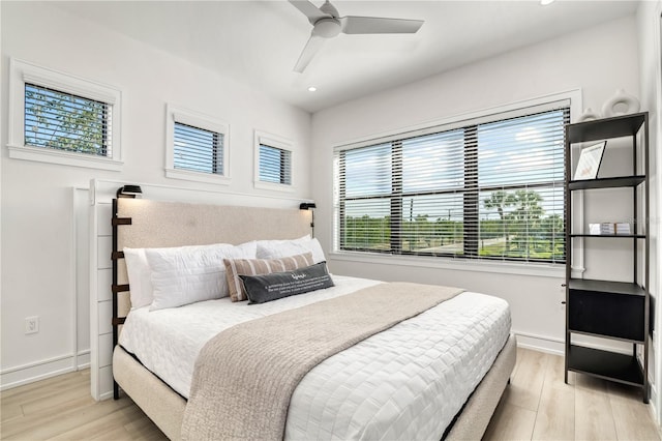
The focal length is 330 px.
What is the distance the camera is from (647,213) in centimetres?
218

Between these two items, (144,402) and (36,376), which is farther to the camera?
(36,376)

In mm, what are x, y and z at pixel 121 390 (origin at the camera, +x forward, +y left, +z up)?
(2236, 1432, -1163)

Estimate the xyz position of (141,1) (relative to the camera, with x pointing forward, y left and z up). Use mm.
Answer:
(2430, 1410, 1625)

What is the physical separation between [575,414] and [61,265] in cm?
370

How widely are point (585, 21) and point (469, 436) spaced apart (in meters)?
3.18

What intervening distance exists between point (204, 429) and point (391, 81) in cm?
357

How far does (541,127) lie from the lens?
298cm

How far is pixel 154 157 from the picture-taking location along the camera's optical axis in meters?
3.06

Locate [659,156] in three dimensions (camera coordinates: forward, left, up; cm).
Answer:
(192, -193, 37)

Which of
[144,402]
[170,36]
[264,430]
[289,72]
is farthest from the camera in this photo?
[289,72]

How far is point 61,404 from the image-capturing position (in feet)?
6.87

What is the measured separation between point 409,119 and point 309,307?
8.66 feet

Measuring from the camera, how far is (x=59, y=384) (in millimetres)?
2361

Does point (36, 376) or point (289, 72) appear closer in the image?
point (36, 376)

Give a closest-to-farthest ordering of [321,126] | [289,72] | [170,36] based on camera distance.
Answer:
1. [170,36]
2. [289,72]
3. [321,126]

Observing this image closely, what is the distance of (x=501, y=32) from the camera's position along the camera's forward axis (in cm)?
278

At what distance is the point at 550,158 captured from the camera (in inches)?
115

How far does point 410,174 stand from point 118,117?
295 cm

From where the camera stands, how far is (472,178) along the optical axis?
11.0 feet

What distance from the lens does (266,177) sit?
4102 mm

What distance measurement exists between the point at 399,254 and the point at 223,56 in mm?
2804

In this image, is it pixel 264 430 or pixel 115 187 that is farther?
pixel 115 187
